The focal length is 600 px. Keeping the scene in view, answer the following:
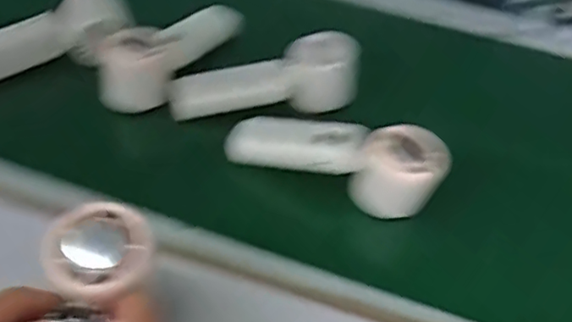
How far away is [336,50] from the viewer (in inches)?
21.46

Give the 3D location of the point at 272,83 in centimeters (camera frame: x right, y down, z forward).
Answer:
(-1.2, -7.2, 55.1)

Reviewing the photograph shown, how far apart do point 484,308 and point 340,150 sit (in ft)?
0.619

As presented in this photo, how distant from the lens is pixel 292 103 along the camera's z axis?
21.79 inches

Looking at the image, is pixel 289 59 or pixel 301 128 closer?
pixel 301 128

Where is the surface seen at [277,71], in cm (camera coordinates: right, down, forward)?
(-0.7, -8.3, 55.4)

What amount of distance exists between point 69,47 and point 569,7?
0.599 m

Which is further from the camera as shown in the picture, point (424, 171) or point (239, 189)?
point (239, 189)

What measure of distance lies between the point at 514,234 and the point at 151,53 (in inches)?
13.86

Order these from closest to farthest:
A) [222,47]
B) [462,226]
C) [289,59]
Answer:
[462,226]
[289,59]
[222,47]

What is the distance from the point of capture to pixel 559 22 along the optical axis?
0.733m

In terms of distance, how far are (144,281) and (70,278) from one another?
0.136ft

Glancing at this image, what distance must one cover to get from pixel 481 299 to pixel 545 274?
0.192 ft

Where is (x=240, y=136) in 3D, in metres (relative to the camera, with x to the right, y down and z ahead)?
(-0.038, -0.020, 0.502)

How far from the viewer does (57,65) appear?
1.928 ft

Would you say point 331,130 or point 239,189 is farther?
point 239,189

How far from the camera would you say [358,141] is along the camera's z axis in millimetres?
475

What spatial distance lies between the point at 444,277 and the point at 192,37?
0.325 m

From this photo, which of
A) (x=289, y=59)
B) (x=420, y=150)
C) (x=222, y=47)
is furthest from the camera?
(x=222, y=47)

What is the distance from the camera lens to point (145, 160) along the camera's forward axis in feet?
2.022

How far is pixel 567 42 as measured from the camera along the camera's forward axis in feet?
2.263

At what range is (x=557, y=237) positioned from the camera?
508mm

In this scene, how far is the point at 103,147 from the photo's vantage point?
57.5 cm
